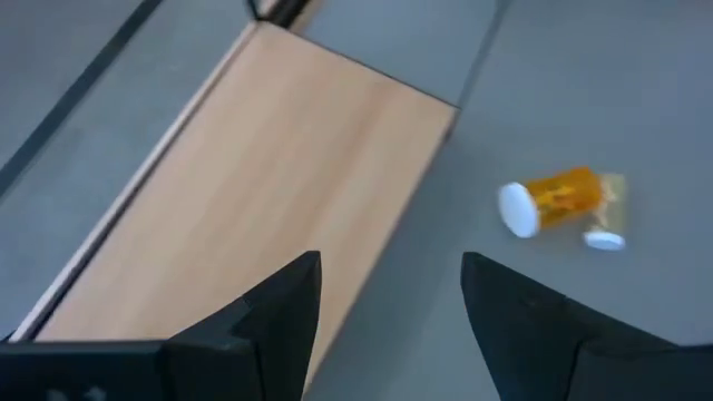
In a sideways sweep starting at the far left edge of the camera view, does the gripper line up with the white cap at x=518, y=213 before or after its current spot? After
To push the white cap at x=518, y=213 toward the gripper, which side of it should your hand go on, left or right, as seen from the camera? Right
